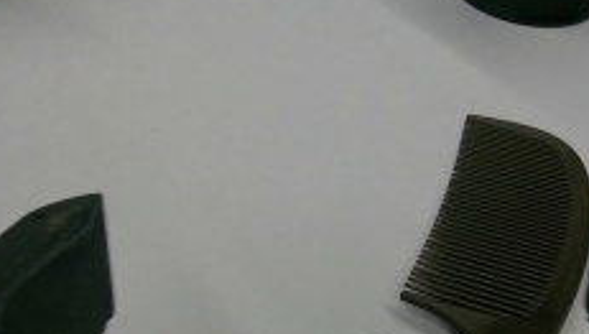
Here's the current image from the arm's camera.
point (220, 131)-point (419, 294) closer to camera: point (419, 294)
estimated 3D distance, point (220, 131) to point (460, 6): 16.4 cm
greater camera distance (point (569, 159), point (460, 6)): point (460, 6)
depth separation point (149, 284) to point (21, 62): 8.5 cm
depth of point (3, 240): 7.6 cm
